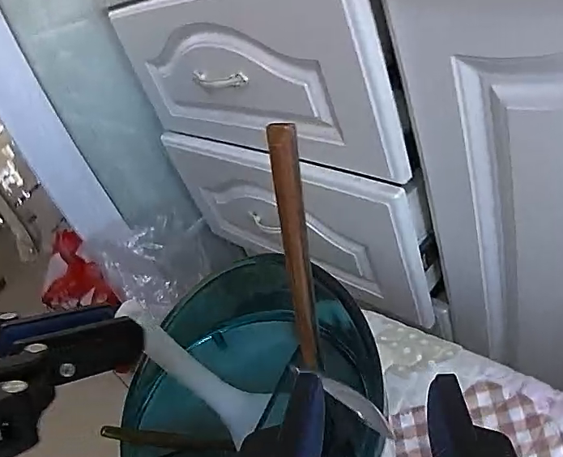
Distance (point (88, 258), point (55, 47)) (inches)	13
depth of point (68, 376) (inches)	6
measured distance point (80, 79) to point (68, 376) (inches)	26
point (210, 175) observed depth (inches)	29
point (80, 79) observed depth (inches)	28
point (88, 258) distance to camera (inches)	28
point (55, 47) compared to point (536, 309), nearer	point (536, 309)
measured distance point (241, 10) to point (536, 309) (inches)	17
